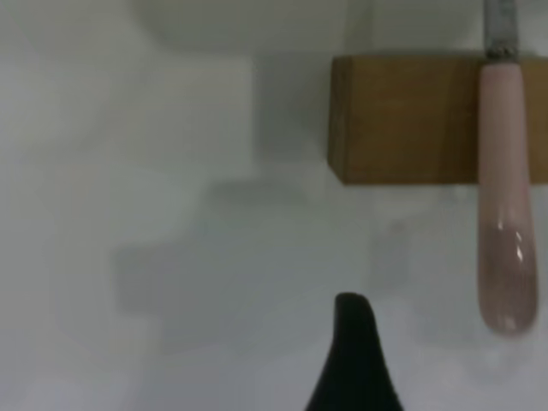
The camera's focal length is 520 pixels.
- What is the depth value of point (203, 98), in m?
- about 0.152 metres
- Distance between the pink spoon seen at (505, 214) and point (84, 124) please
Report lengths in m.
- about 0.115 metres
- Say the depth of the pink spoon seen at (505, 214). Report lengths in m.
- about 0.120 metres
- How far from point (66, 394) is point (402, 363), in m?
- about 0.111 metres
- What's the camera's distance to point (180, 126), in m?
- about 0.154 metres
